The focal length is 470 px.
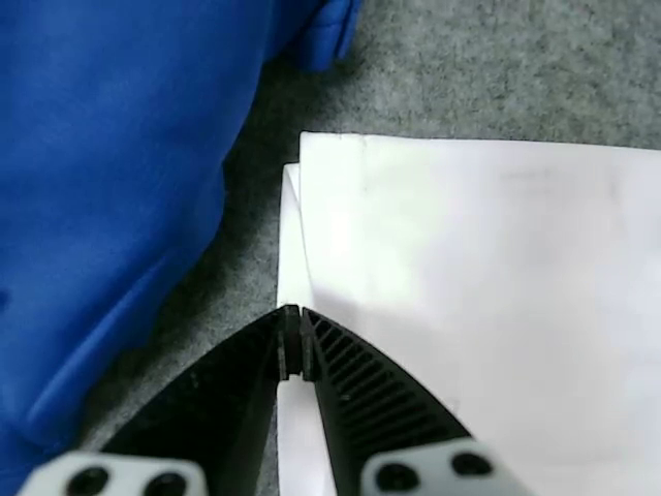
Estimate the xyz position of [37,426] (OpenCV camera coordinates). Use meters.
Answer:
(-0.064, 0.042, 0.108)

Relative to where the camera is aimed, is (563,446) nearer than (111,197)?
No

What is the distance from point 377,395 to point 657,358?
0.102m

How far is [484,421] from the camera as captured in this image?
0.136 m

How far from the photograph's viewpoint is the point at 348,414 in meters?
0.088

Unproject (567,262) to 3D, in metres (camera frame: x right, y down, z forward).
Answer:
(0.074, 0.006, 0.141)

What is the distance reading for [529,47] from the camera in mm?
146

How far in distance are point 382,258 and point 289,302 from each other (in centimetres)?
3.0

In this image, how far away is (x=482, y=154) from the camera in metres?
0.142

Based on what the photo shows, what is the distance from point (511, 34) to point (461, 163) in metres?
0.044

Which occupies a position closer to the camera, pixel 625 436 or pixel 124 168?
pixel 124 168

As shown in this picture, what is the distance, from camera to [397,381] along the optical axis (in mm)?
95

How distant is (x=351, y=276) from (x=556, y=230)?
0.207ft

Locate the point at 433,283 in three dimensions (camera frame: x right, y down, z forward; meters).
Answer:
(0.034, 0.012, 0.138)

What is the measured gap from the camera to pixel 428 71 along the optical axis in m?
0.144

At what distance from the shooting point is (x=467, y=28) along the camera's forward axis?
0.145 metres

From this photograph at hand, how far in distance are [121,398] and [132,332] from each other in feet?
0.119

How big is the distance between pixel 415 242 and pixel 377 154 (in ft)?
0.094

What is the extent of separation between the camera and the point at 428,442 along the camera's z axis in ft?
0.260

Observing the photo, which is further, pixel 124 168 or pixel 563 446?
pixel 563 446

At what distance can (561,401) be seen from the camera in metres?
0.137
